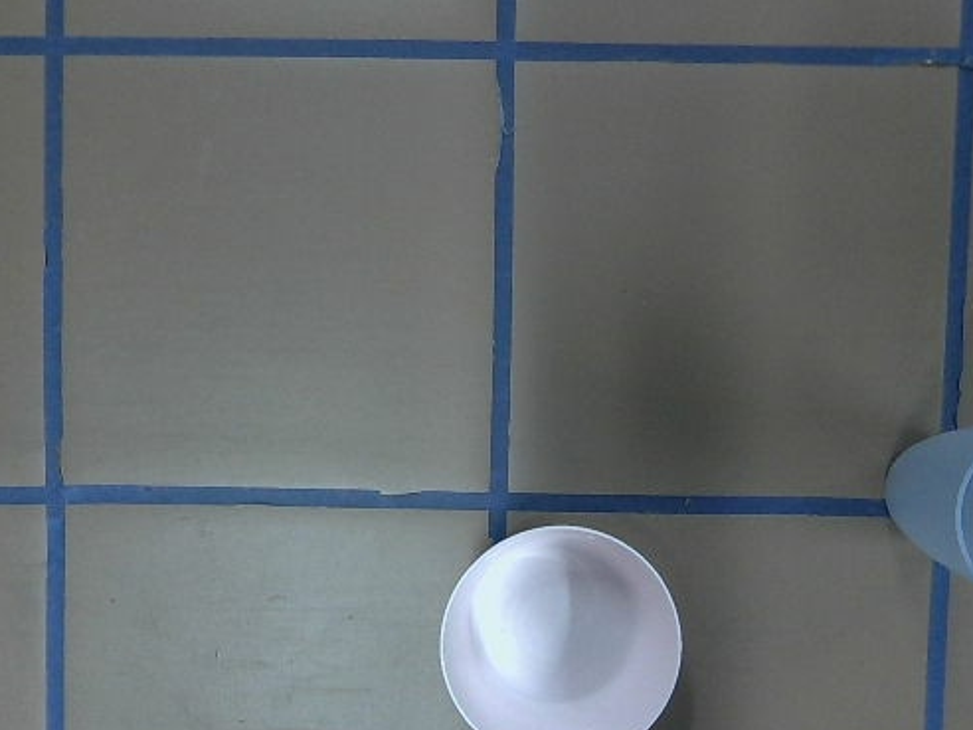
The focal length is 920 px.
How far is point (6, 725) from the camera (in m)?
0.49
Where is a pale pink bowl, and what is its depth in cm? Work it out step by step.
Location: (560, 645)
Edges: (440, 646), (681, 646)
Apparent size = 681 - 440 = 241 px
Actual size ≈ 11.8 cm
Depth = focal length * actual size / apparent size = 920 * 11.8 / 241 = 45.0 cm
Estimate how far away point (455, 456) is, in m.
0.48
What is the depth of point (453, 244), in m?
0.48
